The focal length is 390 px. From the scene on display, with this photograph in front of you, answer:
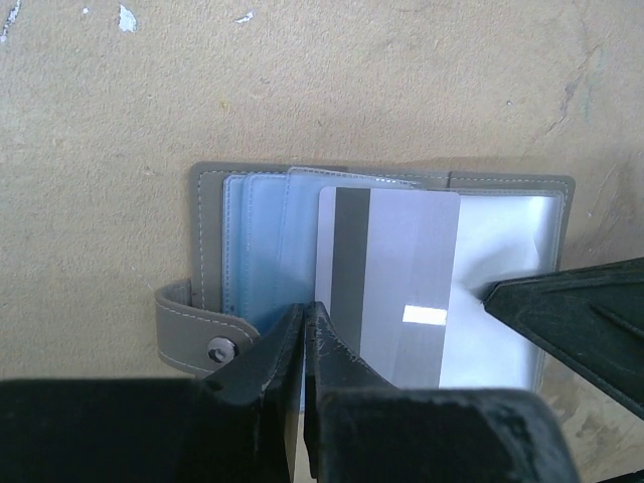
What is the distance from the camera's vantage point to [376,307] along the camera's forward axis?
0.155 m

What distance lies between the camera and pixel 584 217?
7.99 inches

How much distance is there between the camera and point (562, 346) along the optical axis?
0.147 m

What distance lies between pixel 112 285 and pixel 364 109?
0.112 metres

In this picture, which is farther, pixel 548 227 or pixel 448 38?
pixel 548 227

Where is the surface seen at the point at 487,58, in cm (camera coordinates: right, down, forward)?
(6.8, -7.9, 16.5)

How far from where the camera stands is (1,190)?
4.64 inches

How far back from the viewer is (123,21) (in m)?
0.120

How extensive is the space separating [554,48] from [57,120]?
201mm

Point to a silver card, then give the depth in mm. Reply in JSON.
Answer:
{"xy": [398, 273], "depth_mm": 154}

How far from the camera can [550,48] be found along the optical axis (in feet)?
0.573

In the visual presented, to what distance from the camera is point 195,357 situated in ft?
0.412

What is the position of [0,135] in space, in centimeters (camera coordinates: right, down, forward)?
(-9.7, -3.3, 11.5)

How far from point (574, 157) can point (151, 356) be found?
0.693 ft

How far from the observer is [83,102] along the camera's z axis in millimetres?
120

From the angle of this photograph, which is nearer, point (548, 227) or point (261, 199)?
point (261, 199)

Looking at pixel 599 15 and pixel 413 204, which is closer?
pixel 413 204

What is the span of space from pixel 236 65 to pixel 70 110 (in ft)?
0.177
